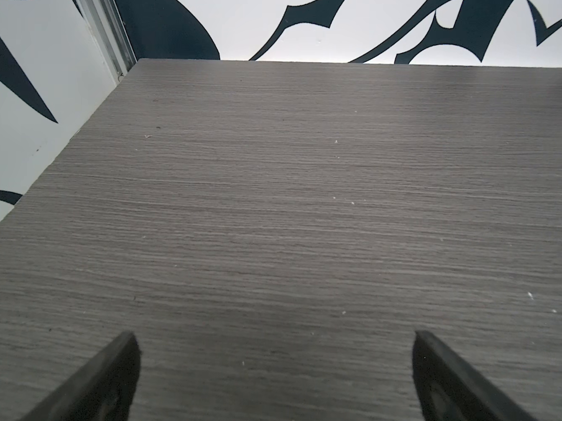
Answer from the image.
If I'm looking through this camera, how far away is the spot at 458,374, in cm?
8.3 centimetres
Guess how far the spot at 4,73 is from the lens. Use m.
0.276 metres
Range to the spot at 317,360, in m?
0.163 metres
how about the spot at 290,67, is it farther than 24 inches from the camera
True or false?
False
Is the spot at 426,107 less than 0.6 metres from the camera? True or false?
True
